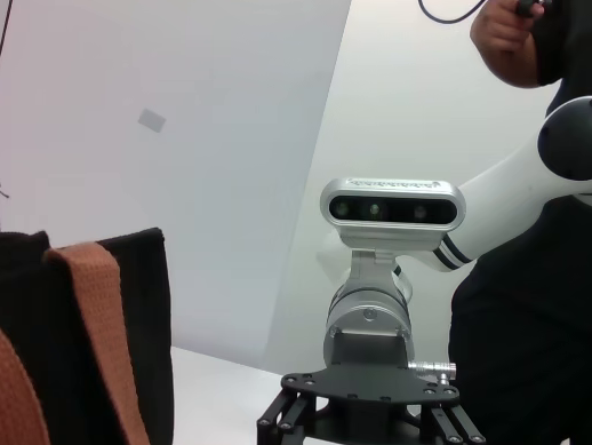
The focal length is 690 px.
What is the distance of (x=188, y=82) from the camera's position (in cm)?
88.6

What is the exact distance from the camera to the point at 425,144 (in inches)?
71.17

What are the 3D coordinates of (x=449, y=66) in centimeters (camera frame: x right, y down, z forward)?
(39.1, -39.6, 178.8)

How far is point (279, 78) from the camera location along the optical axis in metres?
0.89

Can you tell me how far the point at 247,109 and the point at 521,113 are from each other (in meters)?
1.12

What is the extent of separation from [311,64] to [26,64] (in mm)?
353

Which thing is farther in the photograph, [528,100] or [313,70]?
[528,100]

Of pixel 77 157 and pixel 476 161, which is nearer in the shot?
pixel 77 157

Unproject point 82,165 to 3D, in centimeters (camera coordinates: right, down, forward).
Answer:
(-27.2, -7.3, 89.3)

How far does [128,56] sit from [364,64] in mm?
998

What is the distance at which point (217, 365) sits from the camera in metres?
0.87

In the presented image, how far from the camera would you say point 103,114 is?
0.89 m

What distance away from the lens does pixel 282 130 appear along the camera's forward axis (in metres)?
0.91

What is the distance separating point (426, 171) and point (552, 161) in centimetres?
128.2

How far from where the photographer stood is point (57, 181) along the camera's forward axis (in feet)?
2.93

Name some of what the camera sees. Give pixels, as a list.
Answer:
- person [578,246]

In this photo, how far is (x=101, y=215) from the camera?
90.1 centimetres
